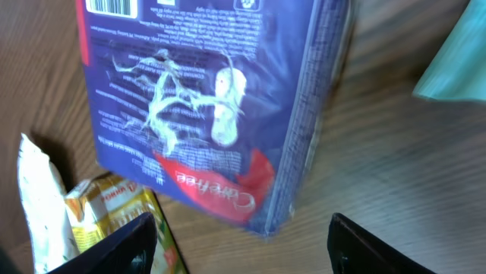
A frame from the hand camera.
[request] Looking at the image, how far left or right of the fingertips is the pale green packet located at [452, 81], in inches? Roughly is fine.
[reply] right 4 in
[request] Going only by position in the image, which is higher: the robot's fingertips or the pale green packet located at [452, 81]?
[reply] the pale green packet located at [452, 81]
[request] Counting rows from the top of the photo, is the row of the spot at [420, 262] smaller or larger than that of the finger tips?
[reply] larger
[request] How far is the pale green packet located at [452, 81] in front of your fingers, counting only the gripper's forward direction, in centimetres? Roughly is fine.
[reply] around 3 cm
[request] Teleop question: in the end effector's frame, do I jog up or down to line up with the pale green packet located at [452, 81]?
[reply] up
